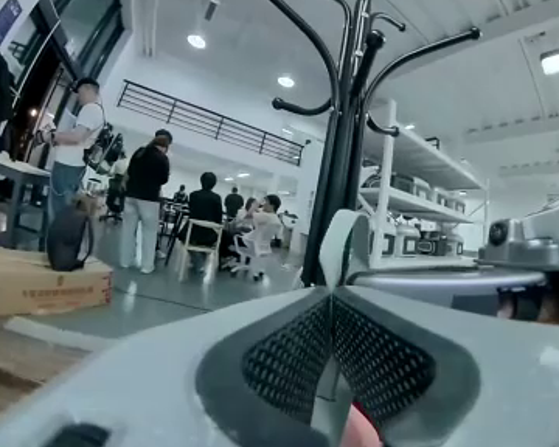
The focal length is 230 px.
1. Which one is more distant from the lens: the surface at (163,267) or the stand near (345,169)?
surface at (163,267)
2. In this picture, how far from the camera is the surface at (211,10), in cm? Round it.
336
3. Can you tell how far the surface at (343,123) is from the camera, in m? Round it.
0.29
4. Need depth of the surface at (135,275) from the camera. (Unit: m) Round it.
2.43
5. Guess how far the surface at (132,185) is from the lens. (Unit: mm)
2433
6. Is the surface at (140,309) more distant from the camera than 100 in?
No.
